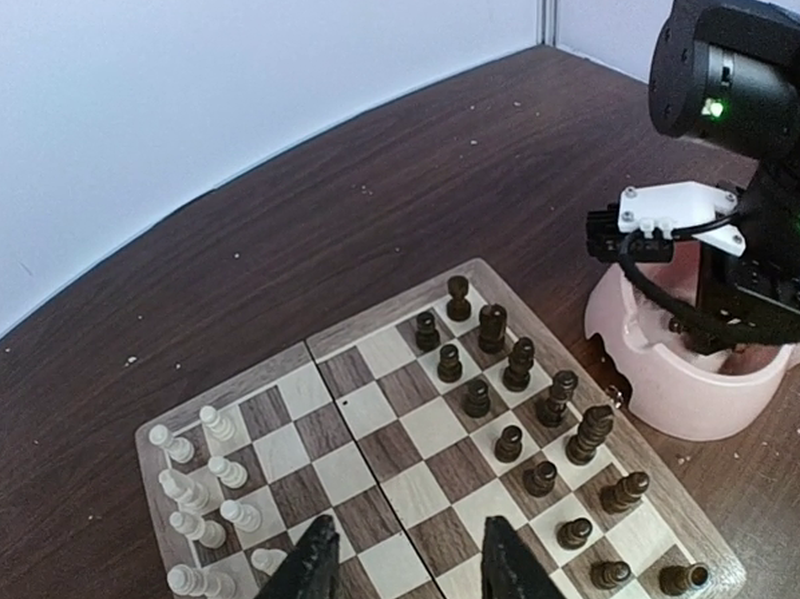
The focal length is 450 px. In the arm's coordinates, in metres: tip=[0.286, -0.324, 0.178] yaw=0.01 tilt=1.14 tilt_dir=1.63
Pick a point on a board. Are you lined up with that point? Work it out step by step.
Board: pixel (355, 436)
Where the gripper would land, going straight down: (440, 585)
Offset right in the image ~ -0.048 m
Offset up in the image ~ 0.086 m
Image right, in the arm's axes = (cos(yaw), sin(yaw)) = (cos(0.01), sin(0.01)) = (1.000, 0.010)
Image up, in the arm's axes = (-sin(yaw), cos(yaw)) = (-0.010, 1.000)
Move = offset right * image right + offset up * image up = -0.048 * (1.000, 0.010) + 0.086 * (-0.010, 1.000) = (-0.049, 0.086) m
New position = tip + move = (0.286, -0.324) + (-0.049, 0.086) = (0.237, -0.238) m
Distance to move = sqrt((-0.049)**2 + 0.086**2) = 0.099 m
Lined up (within 0.02 m)? 0.099 >= 0.02, so no
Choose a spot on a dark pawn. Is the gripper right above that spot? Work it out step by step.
Dark pawn: pixel (458, 309)
Where the gripper would land, going straight down: (440, 585)
Offset right in the image ~ 0.018 m
Offset up in the image ~ 0.169 m
Image right, in the arm's axes = (cos(yaw), sin(yaw)) = (cos(0.01), sin(0.01)) = (1.000, 0.010)
Image up, in the arm's axes = (-sin(yaw), cos(yaw)) = (-0.010, 1.000)
Move = offset right * image right + offset up * image up = 0.018 * (1.000, 0.010) + 0.169 * (-0.010, 1.000) = (0.016, 0.169) m
New position = tip + move = (0.286, -0.324) + (0.016, 0.169) = (0.302, -0.155) m
Distance to move = sqrt(0.016**2 + 0.169**2) = 0.170 m
Lined up (within 0.02 m)? 0.170 >= 0.02, so no
